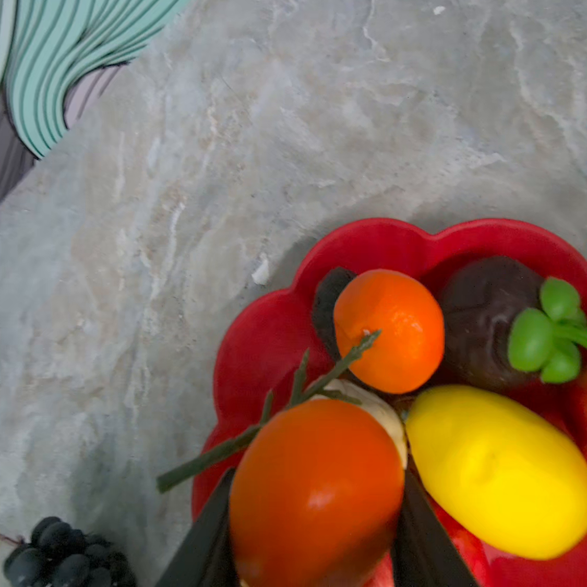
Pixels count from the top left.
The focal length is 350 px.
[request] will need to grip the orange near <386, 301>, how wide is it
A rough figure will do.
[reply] 4 cm.
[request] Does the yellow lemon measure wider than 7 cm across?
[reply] No.
